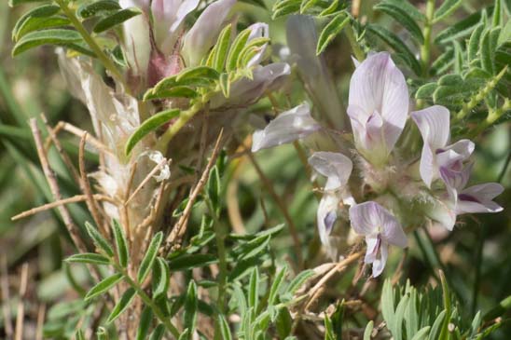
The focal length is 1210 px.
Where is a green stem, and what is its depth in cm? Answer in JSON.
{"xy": [220, 255], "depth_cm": 19.5}
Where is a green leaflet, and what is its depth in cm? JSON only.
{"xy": [50, 39], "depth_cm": 18.8}
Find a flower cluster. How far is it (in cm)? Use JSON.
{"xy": [385, 162], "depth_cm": 18.8}
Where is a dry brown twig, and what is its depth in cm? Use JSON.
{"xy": [55, 187], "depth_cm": 20.6}
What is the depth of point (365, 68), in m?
0.178
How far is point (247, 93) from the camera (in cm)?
19.2
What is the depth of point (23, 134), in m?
0.232
